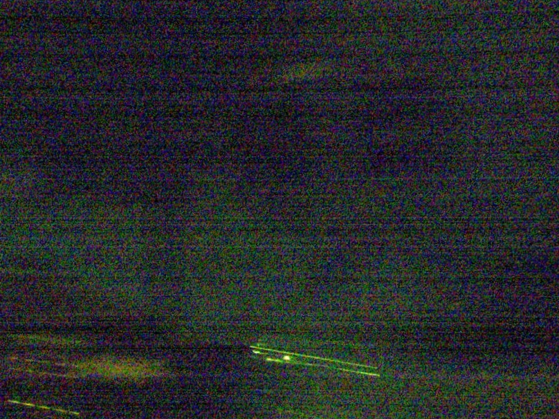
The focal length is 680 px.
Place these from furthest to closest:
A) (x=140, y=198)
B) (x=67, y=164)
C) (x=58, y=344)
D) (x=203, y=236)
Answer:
(x=203, y=236) > (x=140, y=198) > (x=67, y=164) > (x=58, y=344)

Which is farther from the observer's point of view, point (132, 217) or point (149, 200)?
point (132, 217)

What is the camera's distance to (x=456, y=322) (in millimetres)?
2353

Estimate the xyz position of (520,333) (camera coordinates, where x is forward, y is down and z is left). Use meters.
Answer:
(2.19, 0.38, -0.74)

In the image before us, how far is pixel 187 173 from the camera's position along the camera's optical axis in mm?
8638

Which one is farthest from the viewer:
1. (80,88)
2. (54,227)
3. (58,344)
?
(54,227)

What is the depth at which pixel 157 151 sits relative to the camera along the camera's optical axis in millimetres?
8533

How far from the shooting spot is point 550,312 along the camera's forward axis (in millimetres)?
2172

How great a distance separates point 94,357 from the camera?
12.4ft

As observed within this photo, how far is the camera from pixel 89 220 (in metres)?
10.8

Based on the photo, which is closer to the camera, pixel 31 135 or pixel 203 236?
pixel 31 135

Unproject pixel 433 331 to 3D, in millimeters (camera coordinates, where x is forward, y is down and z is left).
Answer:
(2376, 404, -519)

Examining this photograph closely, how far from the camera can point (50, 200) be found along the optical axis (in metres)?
11.1

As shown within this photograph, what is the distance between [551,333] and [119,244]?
897 centimetres

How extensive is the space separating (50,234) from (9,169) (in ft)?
4.81

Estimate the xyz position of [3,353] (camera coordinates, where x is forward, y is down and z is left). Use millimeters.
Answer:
(3620, 772, 1547)

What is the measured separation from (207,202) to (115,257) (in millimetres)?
1877

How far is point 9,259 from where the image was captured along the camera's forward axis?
427 inches

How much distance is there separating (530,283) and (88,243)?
30.8ft

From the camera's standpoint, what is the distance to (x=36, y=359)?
12.0 ft

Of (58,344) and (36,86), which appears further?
(36,86)

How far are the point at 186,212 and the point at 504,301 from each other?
8.00 metres

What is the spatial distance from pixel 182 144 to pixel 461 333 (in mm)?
6356
